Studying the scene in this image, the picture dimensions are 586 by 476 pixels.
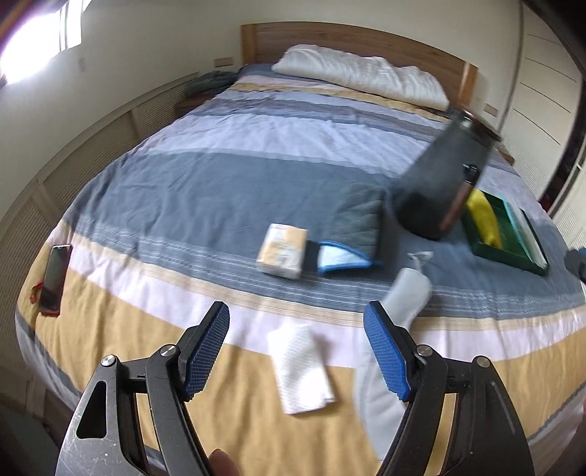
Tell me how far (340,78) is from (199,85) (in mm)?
1029

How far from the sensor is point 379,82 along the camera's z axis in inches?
35.90

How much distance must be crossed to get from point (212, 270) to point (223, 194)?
16.2 cm

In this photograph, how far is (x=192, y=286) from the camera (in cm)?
27.6

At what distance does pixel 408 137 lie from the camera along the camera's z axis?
63.8 cm

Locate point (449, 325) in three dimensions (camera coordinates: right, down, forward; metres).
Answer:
(0.209, 0.103, 0.242)

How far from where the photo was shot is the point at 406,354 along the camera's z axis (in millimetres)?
71

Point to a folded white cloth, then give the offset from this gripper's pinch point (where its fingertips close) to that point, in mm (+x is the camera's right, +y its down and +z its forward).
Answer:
(302, 370), offset (9, 90, 80)

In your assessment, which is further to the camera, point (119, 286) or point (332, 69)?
point (332, 69)

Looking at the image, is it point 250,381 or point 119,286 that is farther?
point 119,286

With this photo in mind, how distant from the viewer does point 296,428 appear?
0.178 m

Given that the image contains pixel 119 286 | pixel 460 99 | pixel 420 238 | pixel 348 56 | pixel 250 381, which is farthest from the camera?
pixel 460 99

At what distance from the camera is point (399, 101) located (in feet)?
3.170

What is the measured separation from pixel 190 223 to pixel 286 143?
12.93 inches

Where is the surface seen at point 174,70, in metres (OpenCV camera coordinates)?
(-0.857, -1.283, 1.086)

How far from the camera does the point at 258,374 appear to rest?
0.713 ft

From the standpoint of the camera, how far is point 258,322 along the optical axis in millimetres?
255

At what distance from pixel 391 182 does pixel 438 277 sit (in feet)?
0.785
